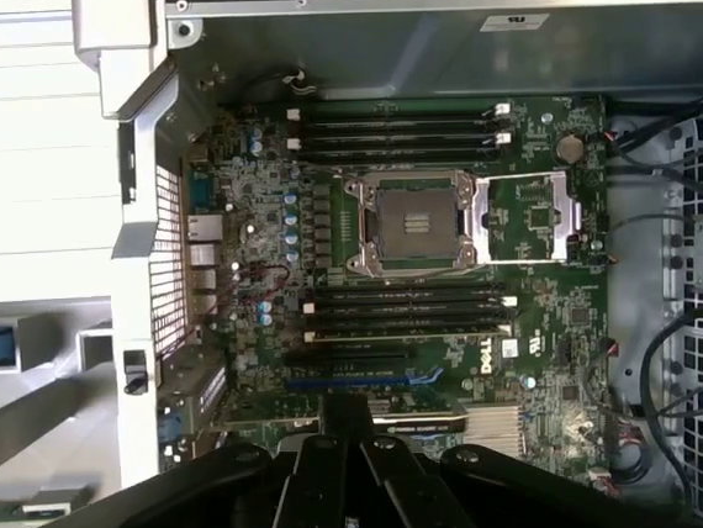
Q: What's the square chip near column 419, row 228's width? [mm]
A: 56 mm.
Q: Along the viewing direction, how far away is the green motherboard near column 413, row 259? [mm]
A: 356 mm.
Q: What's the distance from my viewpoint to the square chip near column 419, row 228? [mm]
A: 354 mm.
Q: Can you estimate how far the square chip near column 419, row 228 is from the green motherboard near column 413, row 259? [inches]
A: 0.9 in.
